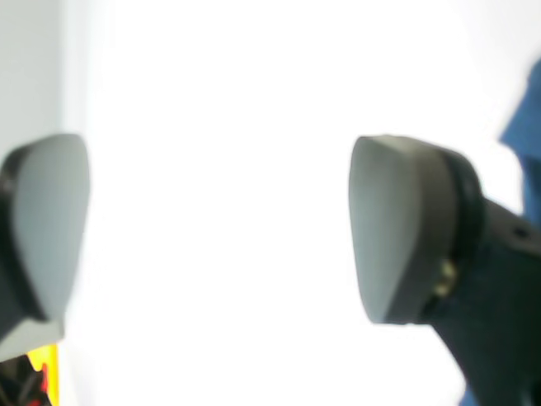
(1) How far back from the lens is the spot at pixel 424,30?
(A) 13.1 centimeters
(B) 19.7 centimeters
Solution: (B)
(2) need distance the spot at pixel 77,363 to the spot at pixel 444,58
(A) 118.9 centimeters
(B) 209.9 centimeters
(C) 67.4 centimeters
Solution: (C)
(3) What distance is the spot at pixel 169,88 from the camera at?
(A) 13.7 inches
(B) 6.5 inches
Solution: (A)
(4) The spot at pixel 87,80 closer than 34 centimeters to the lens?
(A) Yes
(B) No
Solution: (B)
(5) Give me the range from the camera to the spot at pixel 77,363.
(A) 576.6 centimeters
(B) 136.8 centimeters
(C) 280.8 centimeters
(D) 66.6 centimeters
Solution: (D)
